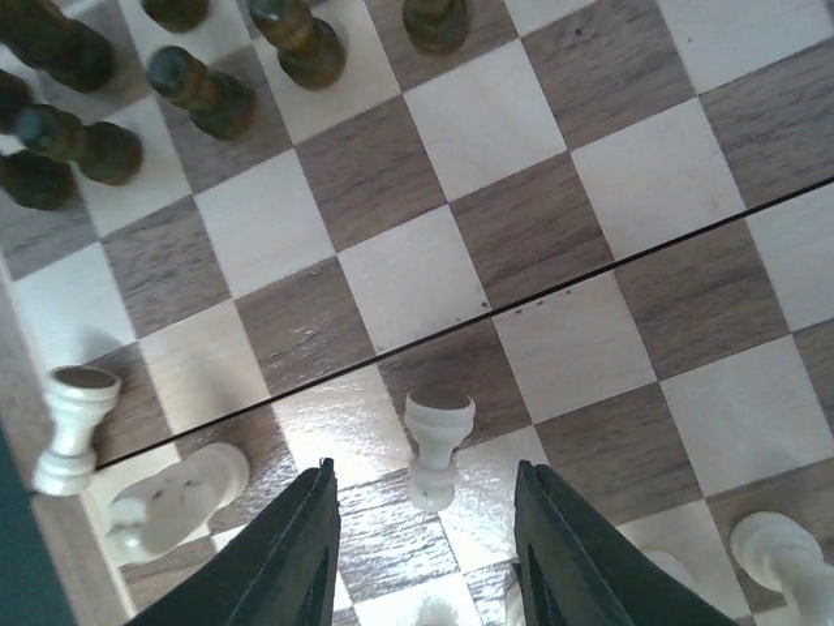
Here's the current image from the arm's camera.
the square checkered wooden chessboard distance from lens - 12.4 centimeters
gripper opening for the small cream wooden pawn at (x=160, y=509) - 1.4 centimeters
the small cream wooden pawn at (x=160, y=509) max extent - 3.8 centimeters
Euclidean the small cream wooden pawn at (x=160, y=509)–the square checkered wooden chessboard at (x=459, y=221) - 9.1 centimeters
